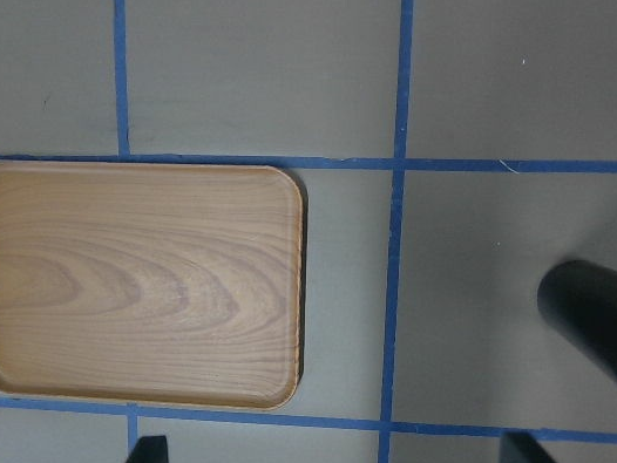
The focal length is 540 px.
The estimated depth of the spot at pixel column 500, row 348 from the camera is 48.3 centimetres.
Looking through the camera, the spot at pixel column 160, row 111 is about 47.3 centimetres away.
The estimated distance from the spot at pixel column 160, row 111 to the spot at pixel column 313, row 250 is 18.1 centimetres.
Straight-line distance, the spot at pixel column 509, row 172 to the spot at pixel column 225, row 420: 33.9 centimetres.
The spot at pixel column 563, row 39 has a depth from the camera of 44.7 centimetres.
